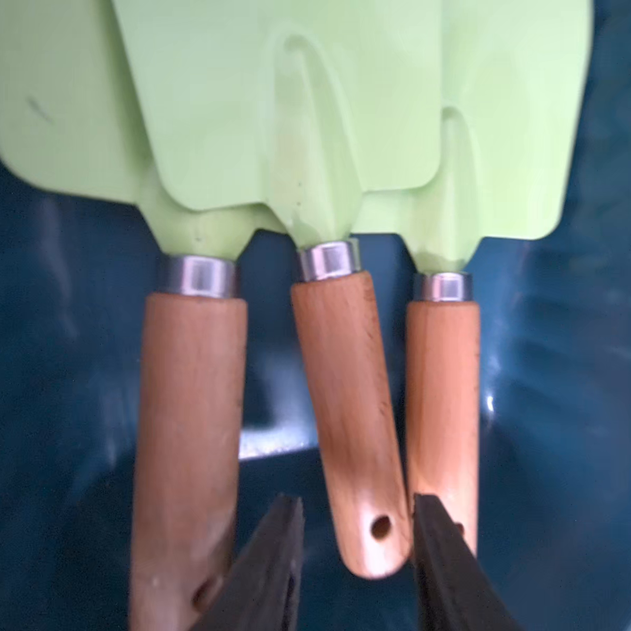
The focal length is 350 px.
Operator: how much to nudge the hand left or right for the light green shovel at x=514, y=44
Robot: Estimate: 4.4 cm to the right.
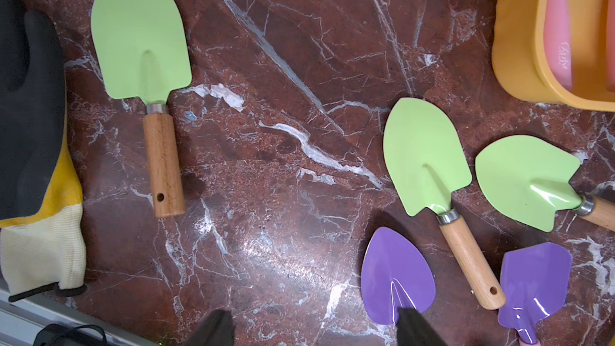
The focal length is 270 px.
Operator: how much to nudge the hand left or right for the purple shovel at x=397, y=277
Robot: Estimate: 8.0 cm to the right.
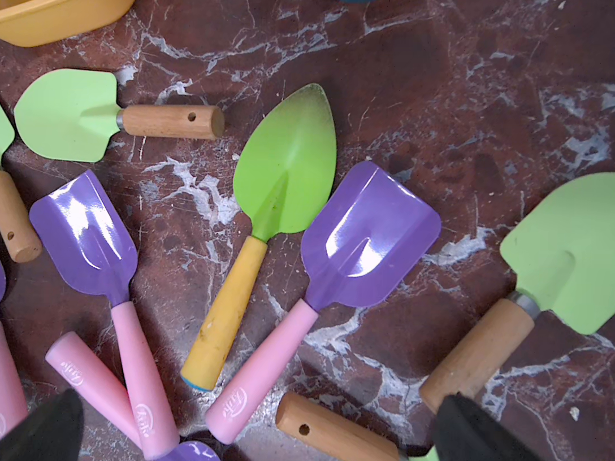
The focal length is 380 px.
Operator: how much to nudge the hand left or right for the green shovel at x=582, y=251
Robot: Estimate: 21.0 cm to the right.
